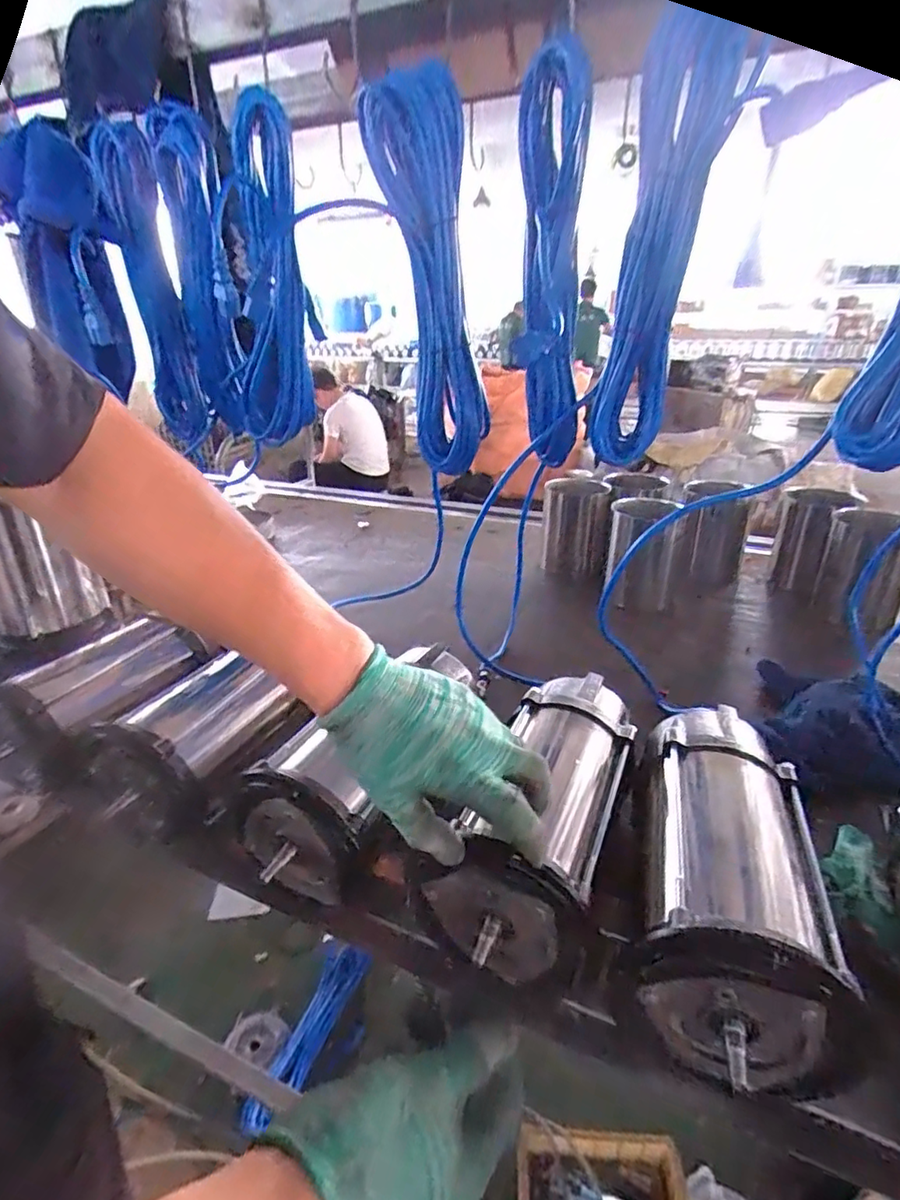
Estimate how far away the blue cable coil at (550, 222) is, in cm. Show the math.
Endpoints: (555, 35), (553, 467)
Physical span ≈ 42.5 cm
Apparent span = sqrt((555 - 553)^2 + (467 - 35)^2) = 432 px
Focal length ≈ 580 px
Depth = focal length * physical span / apparent span = 580 * 42.5 / 432 = 57.1 cm
